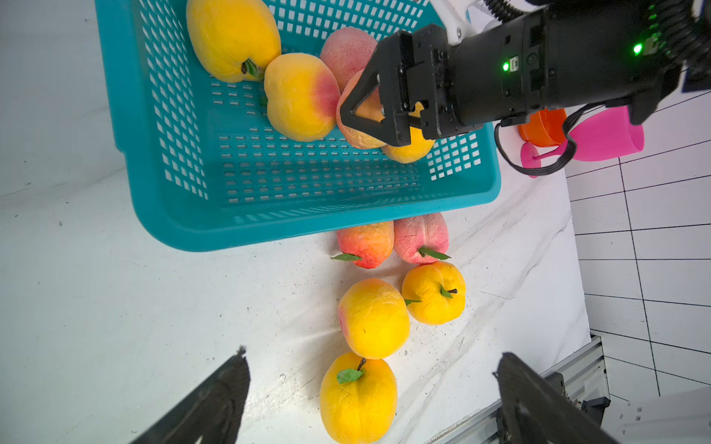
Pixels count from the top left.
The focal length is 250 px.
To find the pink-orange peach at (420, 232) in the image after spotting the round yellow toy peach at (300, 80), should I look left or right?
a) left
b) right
b) right
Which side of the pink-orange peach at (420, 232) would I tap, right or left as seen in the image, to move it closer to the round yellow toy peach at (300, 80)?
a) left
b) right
b) right
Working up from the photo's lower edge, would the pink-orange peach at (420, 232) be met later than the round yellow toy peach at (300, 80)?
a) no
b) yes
a) no
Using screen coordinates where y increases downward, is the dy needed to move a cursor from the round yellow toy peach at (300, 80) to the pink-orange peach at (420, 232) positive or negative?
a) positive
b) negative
a) positive
